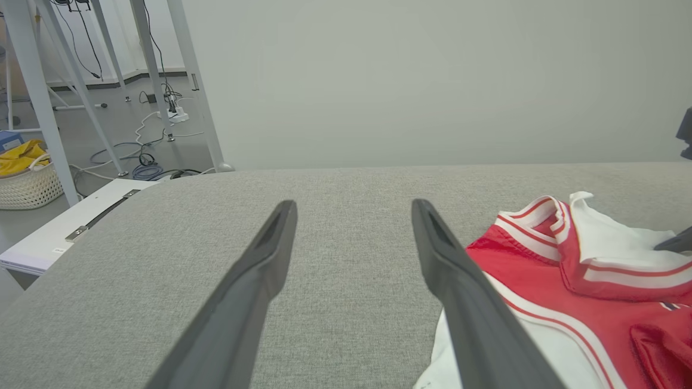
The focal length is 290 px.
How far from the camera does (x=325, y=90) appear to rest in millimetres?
603

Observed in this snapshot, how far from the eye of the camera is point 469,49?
549 mm

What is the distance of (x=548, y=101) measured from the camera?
23.51 inches

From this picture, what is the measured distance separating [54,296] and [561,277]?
0.460m

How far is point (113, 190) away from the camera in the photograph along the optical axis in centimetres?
77.2

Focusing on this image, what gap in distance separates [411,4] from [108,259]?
589 millimetres

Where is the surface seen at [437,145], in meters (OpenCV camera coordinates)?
(0.207, -0.113, 0.662)

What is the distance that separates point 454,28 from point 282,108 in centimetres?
37.2

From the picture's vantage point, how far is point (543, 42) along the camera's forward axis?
534 mm

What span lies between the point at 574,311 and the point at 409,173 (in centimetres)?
24.9

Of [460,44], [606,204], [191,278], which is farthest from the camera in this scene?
[460,44]

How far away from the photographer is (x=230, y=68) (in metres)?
0.585

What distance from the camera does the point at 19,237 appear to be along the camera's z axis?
882 millimetres

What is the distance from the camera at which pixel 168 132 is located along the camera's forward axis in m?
1.493

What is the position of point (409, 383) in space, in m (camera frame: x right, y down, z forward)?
(0.042, 0.123, 0.189)

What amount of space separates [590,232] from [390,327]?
20.1cm

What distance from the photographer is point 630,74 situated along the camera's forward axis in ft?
1.837

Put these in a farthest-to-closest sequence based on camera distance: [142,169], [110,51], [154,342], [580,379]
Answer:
[110,51] > [142,169] > [154,342] > [580,379]

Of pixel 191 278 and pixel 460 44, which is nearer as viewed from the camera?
pixel 191 278

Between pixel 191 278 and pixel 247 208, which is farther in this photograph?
pixel 247 208

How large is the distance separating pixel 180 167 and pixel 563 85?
1345mm

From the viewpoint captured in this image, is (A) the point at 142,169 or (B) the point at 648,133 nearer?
(B) the point at 648,133

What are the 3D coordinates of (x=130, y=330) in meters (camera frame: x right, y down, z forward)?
(-0.172, 0.108, 0.225)
